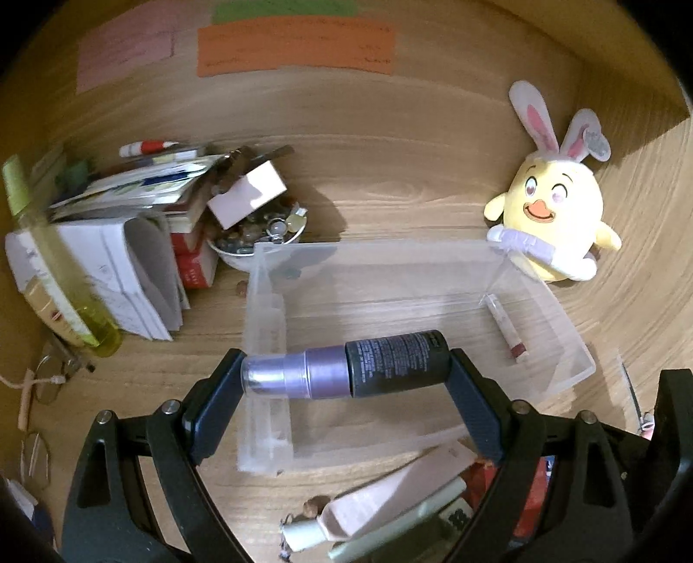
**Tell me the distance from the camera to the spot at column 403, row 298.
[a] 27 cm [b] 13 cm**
[a]

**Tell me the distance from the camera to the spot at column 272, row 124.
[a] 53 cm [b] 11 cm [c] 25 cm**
[c]

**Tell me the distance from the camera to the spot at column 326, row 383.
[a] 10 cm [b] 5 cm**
[a]

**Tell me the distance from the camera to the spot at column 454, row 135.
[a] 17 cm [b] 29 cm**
[b]

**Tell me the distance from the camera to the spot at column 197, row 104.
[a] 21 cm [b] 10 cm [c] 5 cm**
[a]

